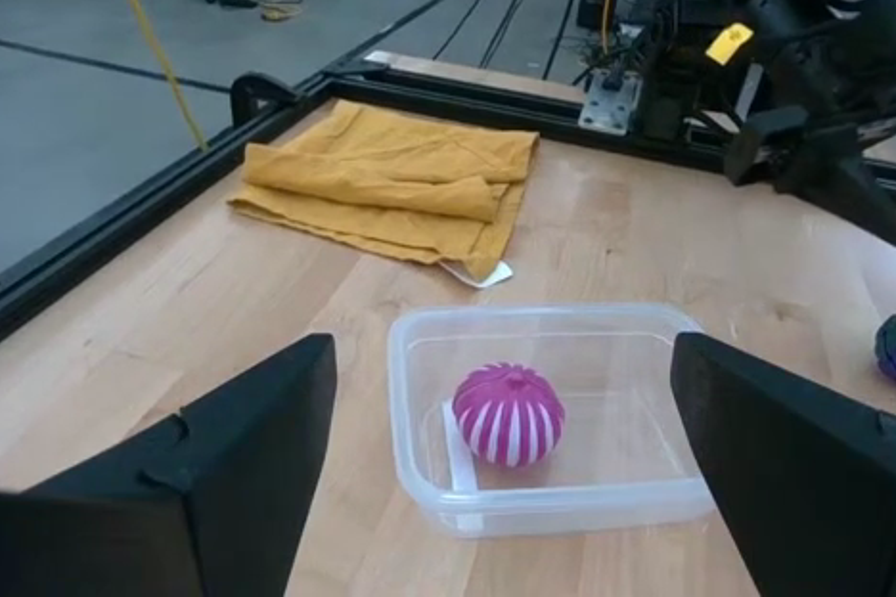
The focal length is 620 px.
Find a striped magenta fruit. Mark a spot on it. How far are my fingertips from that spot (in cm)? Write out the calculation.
Where the fingertips would meet: pixel (510, 367), depth ≈ 11.0 cm
Striped magenta fruit: pixel (510, 412), depth ≈ 30.4 cm
Forward = object depth - fingertip depth = 30.4 - 11.0 = 19.4 cm
Right of the fingertips ≈ 1.8 cm
Down from the fingertips ≈ 5.6 cm
Straight-line distance = √(forward² + right² + down²) = √(19.4² + 1.8² + 5.6²) = 20.3 cm
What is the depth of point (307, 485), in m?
0.09
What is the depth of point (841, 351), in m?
0.42
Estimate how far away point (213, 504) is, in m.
0.06
